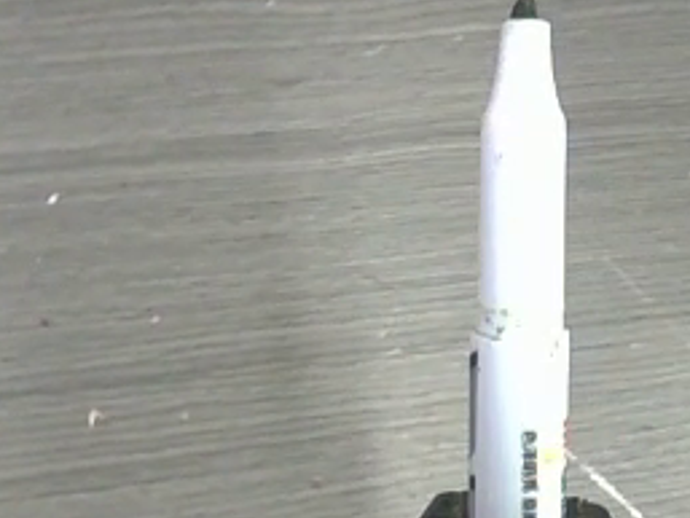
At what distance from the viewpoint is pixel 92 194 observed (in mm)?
333

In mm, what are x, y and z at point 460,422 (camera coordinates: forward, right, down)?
(328, 36, 51)

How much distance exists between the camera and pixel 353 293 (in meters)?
0.332

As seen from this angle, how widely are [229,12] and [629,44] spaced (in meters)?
0.127

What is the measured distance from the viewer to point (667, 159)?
341 millimetres

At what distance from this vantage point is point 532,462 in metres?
0.101

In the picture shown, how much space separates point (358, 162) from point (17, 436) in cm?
13.0

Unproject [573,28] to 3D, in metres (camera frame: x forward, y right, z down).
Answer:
(0.345, 0.074, -0.075)

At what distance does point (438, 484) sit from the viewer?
325 millimetres

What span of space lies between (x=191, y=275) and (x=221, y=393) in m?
0.037

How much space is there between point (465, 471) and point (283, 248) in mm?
89

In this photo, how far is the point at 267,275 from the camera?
33.2 cm

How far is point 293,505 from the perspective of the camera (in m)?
0.324

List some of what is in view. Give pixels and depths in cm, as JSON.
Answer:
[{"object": "white pen", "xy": [524, 232], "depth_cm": 10.0}]

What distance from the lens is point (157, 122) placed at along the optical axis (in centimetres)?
33.7
